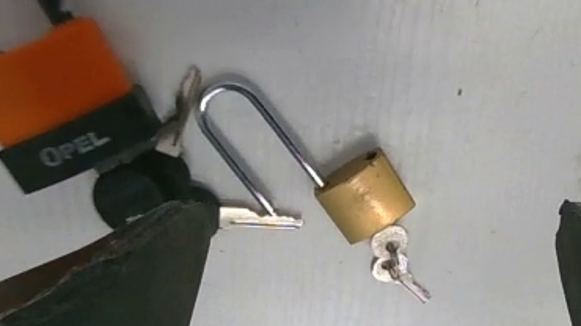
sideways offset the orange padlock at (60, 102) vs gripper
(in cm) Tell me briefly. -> Best guess: 9.5 centimeters left.
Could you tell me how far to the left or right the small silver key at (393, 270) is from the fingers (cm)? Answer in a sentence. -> My estimate is 0.6 centimeters right.
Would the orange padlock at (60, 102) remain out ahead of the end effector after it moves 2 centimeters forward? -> Yes
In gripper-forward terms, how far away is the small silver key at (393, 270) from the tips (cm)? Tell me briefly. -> 4.0 centimeters more.
